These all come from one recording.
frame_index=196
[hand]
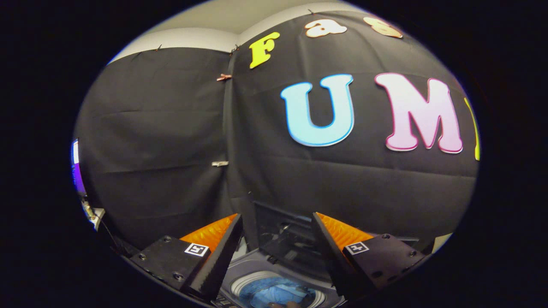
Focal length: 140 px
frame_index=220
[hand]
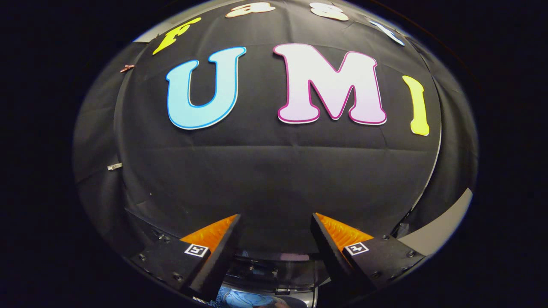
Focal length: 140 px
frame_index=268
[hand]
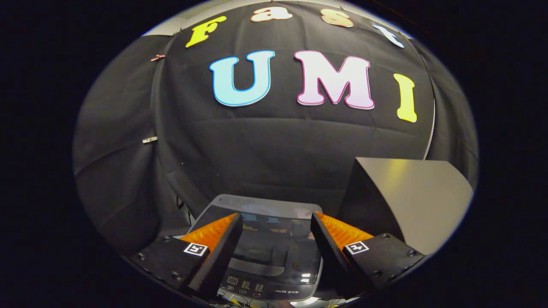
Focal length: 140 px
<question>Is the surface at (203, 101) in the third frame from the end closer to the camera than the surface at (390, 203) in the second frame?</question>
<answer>No.</answer>
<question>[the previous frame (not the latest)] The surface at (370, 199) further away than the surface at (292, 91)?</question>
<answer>Yes.</answer>
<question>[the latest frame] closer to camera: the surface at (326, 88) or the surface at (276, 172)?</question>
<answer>The surface at (326, 88).</answer>
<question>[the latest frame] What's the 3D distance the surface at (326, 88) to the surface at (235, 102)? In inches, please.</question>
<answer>Roughly 12.6 inches.</answer>
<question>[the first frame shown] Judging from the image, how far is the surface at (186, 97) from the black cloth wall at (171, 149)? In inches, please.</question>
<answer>Roughly 15.4 inches.</answer>
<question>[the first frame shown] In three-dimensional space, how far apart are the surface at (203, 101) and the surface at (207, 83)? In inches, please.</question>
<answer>Roughly 7.3 inches.</answer>
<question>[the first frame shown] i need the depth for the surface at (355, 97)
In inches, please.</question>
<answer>Roughly 15.7 inches.</answer>
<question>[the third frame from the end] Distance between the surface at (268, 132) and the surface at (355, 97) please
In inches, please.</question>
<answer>Roughly 17.9 inches.</answer>
